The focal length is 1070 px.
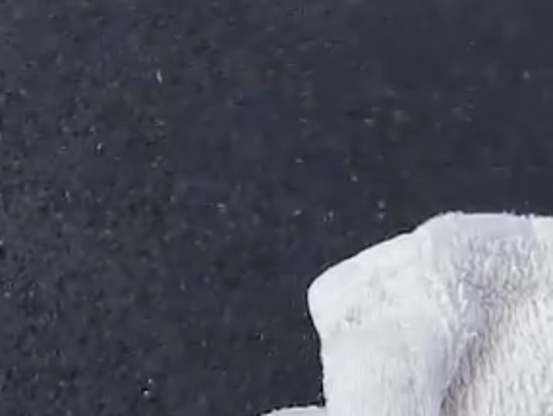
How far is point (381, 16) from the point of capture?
211 millimetres

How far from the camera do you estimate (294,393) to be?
184 mm

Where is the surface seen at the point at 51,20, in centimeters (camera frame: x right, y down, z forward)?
(-4.5, -3.7, 20.6)

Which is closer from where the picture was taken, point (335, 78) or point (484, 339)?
point (484, 339)

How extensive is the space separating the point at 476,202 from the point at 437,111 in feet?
0.065

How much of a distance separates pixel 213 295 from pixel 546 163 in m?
0.069

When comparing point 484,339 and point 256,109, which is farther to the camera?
point 256,109

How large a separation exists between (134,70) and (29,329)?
0.054m

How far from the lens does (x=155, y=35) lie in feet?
0.677

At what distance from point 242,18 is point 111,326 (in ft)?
0.218

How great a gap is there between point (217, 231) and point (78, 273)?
0.026 m

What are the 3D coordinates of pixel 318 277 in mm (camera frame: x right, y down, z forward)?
(7, 12, 191)

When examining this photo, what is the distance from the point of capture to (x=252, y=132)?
20.0cm

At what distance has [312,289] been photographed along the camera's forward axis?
0.619 ft

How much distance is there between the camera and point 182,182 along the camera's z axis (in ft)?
0.643

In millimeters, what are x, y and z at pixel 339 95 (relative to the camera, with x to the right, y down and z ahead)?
(12, -22, 204)

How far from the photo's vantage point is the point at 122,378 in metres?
0.183

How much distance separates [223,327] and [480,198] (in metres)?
0.054

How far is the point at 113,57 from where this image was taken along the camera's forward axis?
0.670 feet

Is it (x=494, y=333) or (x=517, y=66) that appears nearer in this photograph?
(x=494, y=333)

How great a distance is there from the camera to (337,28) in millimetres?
210
